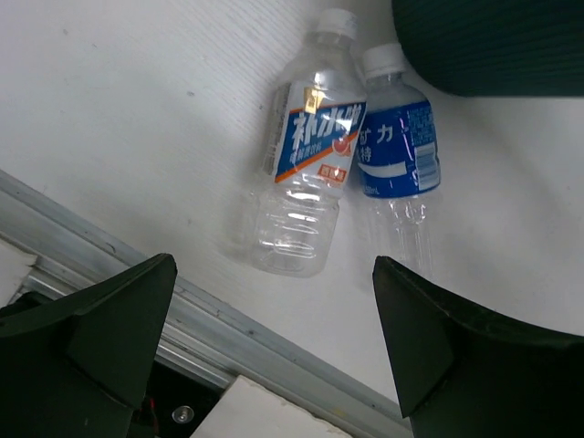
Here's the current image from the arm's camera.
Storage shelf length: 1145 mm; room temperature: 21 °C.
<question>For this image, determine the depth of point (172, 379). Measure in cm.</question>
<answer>33.6 centimeters or so.</answer>
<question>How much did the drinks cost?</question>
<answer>I can't tell the price from the photo.</answer>
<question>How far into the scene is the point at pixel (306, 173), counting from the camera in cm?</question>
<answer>Roughly 25.3 centimeters.</answer>
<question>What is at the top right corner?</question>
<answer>It's a dark green, ridged object, only partly in view.</answer>
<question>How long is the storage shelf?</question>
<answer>1145 mm.</answer>
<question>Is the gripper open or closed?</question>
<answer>It's open.</answer>
